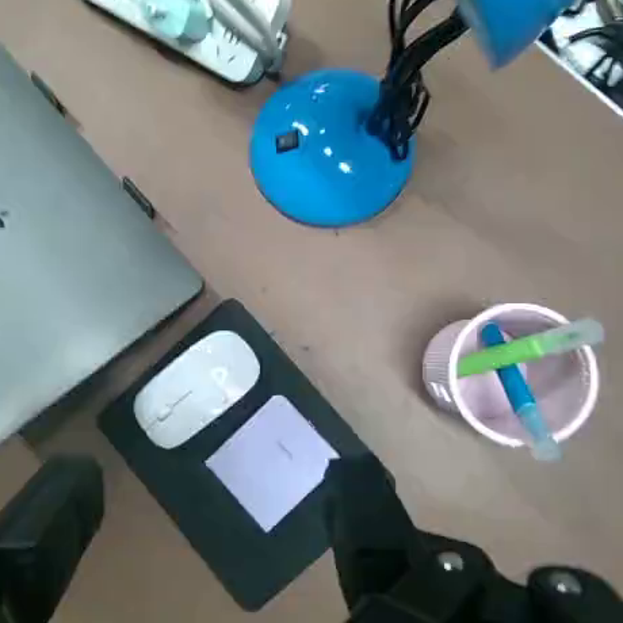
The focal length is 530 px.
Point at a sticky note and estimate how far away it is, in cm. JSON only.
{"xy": [270, 458], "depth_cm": 43.2}
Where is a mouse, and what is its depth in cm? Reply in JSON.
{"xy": [197, 385], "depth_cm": 42.2}
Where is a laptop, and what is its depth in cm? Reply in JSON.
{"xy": [0, 285], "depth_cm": 40.7}
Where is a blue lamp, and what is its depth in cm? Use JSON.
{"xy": [333, 142], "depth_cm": 44.0}
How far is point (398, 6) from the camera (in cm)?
45.9
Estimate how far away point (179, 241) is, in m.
0.464
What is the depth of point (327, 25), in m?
0.468
